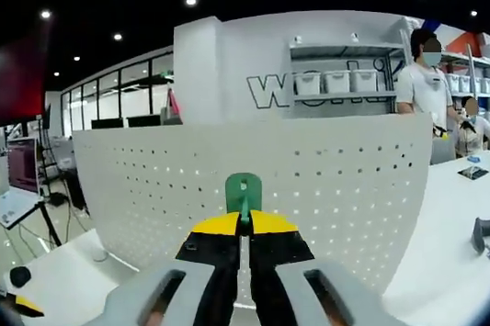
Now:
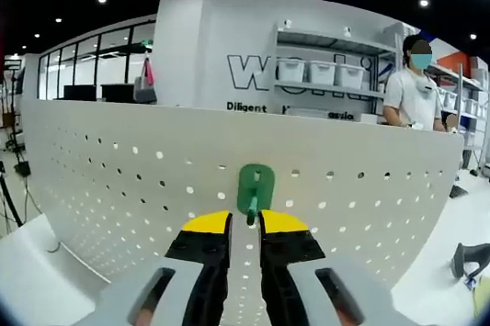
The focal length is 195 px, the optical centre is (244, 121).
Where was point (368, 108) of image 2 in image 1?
[387, 109]
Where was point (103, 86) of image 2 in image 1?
[129, 119]
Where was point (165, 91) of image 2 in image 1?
[192, 118]
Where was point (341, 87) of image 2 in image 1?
[357, 92]
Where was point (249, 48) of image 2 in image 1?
[266, 68]
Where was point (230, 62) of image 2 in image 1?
[250, 84]
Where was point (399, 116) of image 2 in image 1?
[413, 110]
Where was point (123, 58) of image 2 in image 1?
[145, 90]
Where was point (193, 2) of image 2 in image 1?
[206, 30]
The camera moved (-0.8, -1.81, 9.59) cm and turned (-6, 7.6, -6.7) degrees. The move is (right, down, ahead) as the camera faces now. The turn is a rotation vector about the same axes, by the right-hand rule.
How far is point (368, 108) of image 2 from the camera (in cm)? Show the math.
In image 1: (387, 109)
Lens distortion: too large to triangulate
Depth ≈ 229.2 cm
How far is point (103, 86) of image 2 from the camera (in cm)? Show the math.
In image 1: (129, 119)
Lens distortion: too large to triangulate
Depth ≈ 310.7 cm
